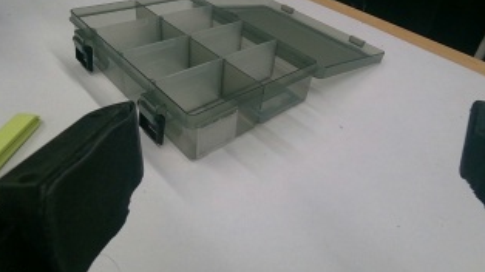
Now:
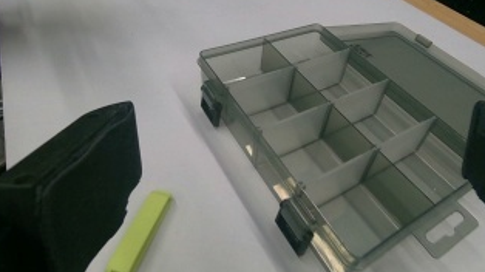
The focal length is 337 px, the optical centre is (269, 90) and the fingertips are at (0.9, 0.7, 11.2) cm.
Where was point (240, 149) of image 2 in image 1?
[113, 86]
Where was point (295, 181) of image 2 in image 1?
[148, 79]
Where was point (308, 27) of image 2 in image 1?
out of view
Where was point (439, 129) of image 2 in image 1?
[281, 49]
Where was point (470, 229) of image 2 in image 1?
[295, 103]
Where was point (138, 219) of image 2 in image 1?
[0, 133]
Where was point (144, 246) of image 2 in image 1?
[6, 149]
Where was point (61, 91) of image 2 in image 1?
out of view
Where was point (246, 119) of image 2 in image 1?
[110, 48]
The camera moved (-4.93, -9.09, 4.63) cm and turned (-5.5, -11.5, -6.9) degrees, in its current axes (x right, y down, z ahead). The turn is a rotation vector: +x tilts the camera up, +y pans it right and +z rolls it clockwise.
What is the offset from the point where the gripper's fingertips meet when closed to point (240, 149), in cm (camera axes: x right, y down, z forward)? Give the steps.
Same point in image 1: (113, 86)
Lens distortion: small
Corrected for the turn = (113, 86) rotated by (5.5, 11.5, 6.9) degrees = (191, 41)
Disparity in y = 41 - 149 = -108 px
Pixels from centre = 41 - 90 = -49 px
Depth = (focal length × move down - pixels from centre × move ahead) / disparity = (337 × (-9.09) - (-49) × 4.63) / (-108) = (-3063.33 - (-226.87)) / (-108) = -2836.46 / (-108) = 26.3 cm
Right of the camera = (x - centre x) × depth / focal length = (240 - 269) × 26.3 / 337 = -2.3 cm
Down from the camera = (y - centre y) × depth / focal length = (149 - 90) × 26.3 / 337 = 4.6 cm
From the fingertips = (right, down, depth) - fingertips = (-2.3, 4.6, 26.3) - (0.9, 0.7, 11.2) = (-3.2, 3.9, 15.1) cm
Is that point where the fingertips would close? no
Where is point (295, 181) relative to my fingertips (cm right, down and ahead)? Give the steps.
Same point in image 1: (148, 79)
Lens distortion: small
Corrected for the turn = (148, 79) rotated by (5.5, 11.5, 6.9) degrees = (223, 38)
Disparity in y = 38 - 181 = -143 px
Pixels from centre = 38 - 90 = -52 px
Depth = (focal length × move down - pixels from centre × move ahead) / disparity = (337 × (-9.09) - (-52) × 4.63) / (-143) = (-3063.33 - (-240.76)) / (-143) = -2822.57 / (-143) = 19.7 cm
Right of the camera = (x - centre x) × depth / focal length = (295 - 269) × 19.7 / 337 = 1.5 cm
Down from the camera = (y - centre y) × depth / focal length = (181 - 90) × 19.7 / 337 = 5.3 cm
From the fingertips = (right, down, depth) - fingertips = (1.5, 5.3, 19.7) - (0.9, 0.7, 11.2) = (0.6, 4.6, 8.5) cm
Is that point where the fingertips would close? no
